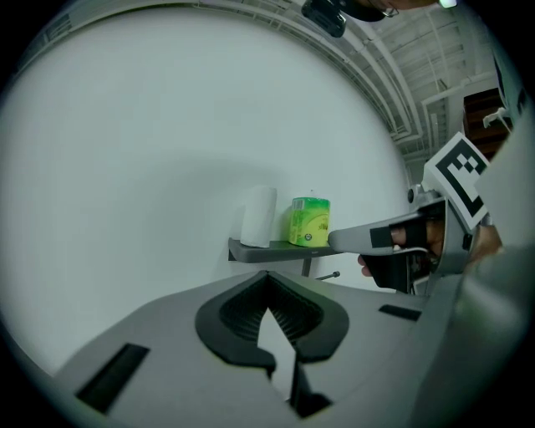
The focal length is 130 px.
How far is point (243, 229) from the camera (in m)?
0.216
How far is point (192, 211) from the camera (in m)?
0.222
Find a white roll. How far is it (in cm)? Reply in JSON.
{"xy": [259, 214], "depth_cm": 21.0}
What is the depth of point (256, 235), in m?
0.205
